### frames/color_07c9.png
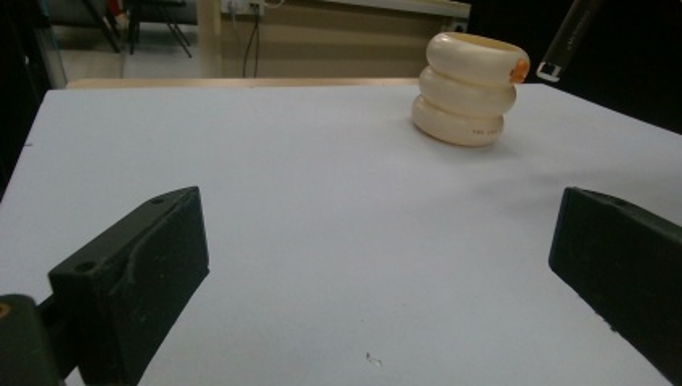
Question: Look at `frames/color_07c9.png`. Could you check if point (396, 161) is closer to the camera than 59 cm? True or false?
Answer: true

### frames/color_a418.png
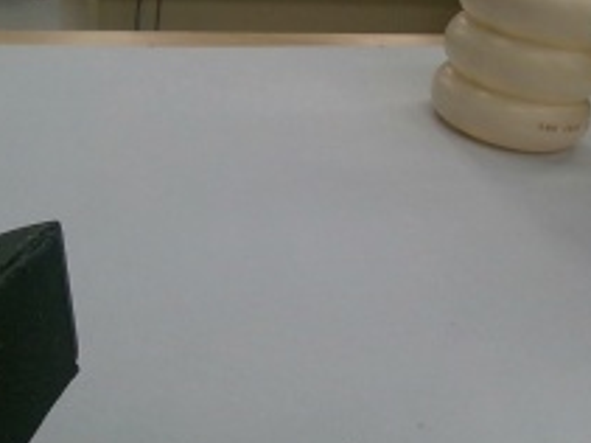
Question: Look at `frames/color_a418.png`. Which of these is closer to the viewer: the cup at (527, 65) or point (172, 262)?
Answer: point (172, 262)

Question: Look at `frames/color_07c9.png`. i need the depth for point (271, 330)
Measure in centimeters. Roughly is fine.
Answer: approximately 16 cm

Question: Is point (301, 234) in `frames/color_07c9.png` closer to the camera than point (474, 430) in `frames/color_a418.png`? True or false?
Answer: false

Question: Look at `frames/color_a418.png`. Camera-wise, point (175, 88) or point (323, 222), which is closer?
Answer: point (323, 222)

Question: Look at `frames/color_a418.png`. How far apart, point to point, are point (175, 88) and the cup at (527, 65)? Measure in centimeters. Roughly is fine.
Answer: approximately 21 cm

